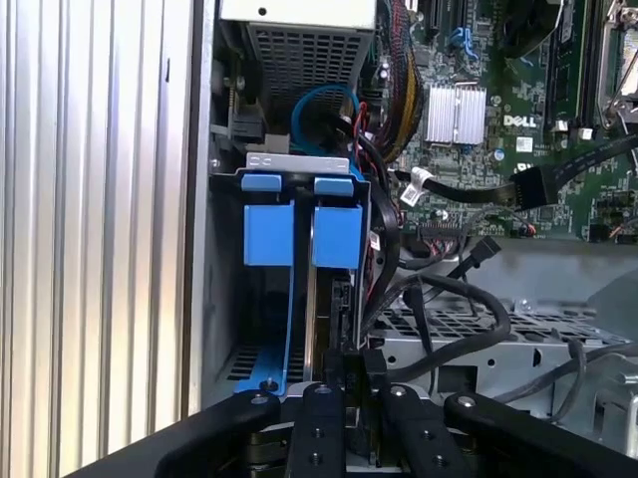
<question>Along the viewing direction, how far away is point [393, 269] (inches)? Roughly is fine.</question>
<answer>8 inches</answer>
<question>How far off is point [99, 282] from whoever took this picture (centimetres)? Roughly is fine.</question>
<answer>32 centimetres</answer>
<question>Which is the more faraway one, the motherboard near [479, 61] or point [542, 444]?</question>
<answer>The motherboard near [479, 61]</answer>
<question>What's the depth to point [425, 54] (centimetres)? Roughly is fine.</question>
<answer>30 centimetres</answer>
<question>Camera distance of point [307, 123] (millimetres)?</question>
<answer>241 millimetres</answer>
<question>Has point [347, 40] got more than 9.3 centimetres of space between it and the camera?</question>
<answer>Yes</answer>
